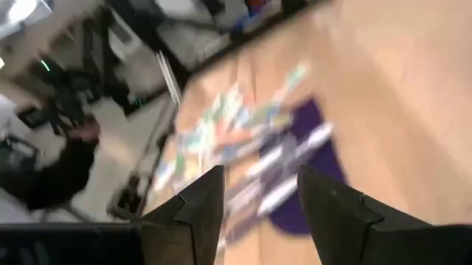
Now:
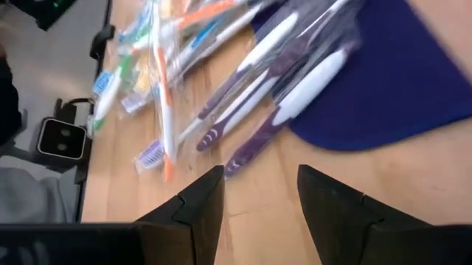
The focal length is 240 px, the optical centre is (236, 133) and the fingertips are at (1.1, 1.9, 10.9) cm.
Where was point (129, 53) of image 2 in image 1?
[184, 153]
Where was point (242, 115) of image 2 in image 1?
[242, 206]
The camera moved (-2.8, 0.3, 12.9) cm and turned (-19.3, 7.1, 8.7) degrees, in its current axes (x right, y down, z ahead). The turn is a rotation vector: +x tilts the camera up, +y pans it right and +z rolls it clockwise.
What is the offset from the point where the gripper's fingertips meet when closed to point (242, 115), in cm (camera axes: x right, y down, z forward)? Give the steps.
In image 1: (242, 206)
Lens distortion: small
Without the rotation = (242, 206) rotated by (19.3, -7.1, -8.7) degrees = (217, 124)
Shift in x = 217 − 242 = -25 px
Pixels from centre = 217 − 236 = -19 px
Depth = (focal length × move right − pixels from centre × move ahead) ÷ shift = (240 × (-2.8) − (-19) × 12.9) ÷ (-25) = (-672 − (-245.1)) ÷ (-25) = -426.9 ÷ (-25) = 17.1 cm
Right of the camera = (x − centre x) × depth ÷ focal length = (242 − 236) × 17.1 ÷ 240 = 0.4 cm
Down from the camera = (y − centre y) × depth ÷ focal length = (115 − 133) × 17.1 ÷ 240 = -1.3 cm
Offset = (right, down, depth) − fingertips = (0.4, -1.3, 17.1) − (1.1, 1.9, 10.9) = (-0.7, -3.2, 6.2) cm
Between the fingers? no
